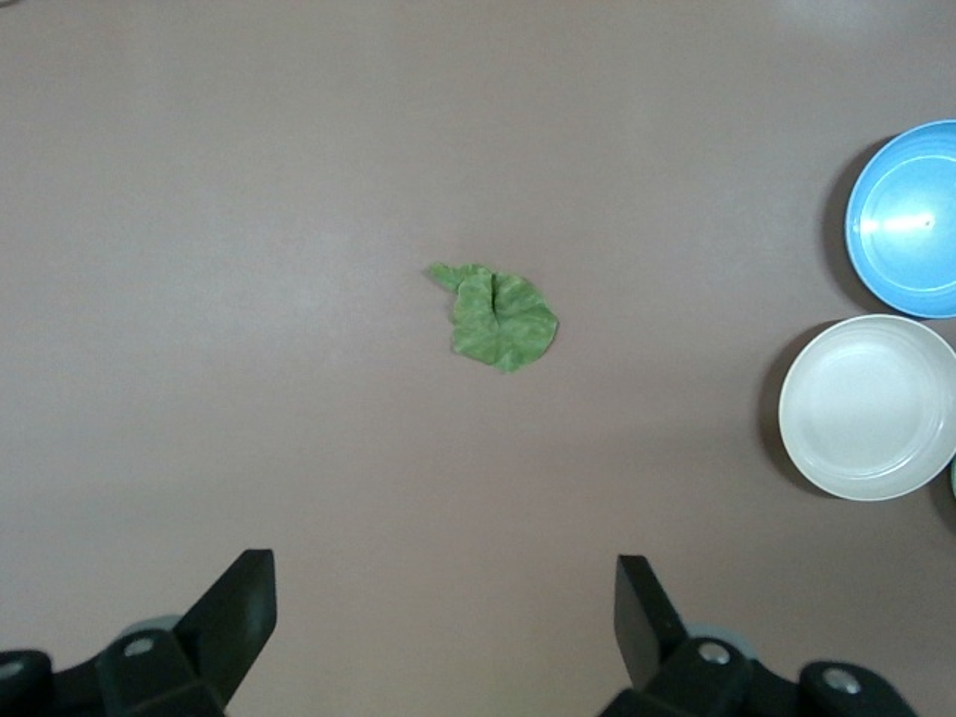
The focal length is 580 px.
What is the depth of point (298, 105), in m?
0.615
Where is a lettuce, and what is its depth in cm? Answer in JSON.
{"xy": [496, 317], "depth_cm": 62.4}
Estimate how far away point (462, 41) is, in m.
0.606
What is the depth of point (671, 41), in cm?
60.1
